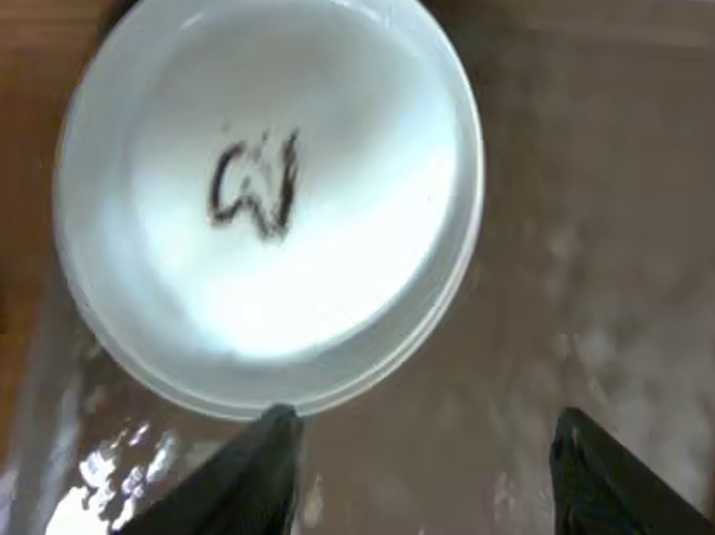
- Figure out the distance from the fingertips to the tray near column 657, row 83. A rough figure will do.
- Around 0.17 metres.
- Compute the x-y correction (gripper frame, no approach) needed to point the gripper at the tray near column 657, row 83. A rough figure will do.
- Right 0.09 metres / up 0.03 metres.
